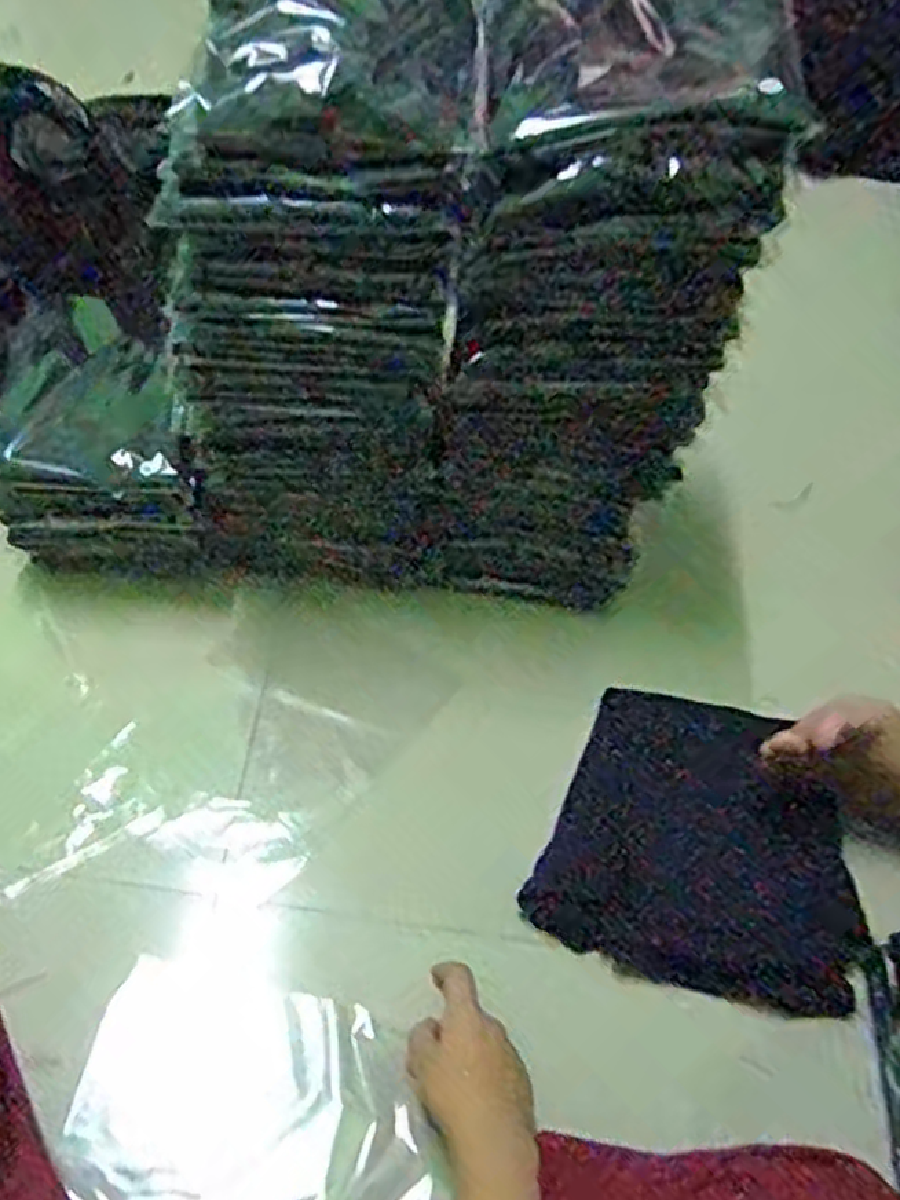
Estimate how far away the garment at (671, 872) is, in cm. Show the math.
Edges: (536, 858), (871, 944)
Physical size ≈ 24.4 cm
Size in pixels = sqrt((871 - 536)^2 + (944 - 858)^2) = 346 px
Focal length ≈ 950 px
Distance = focal length * physical size / size in pixels = 950 * 24.4 / 346 = 67.0 cm
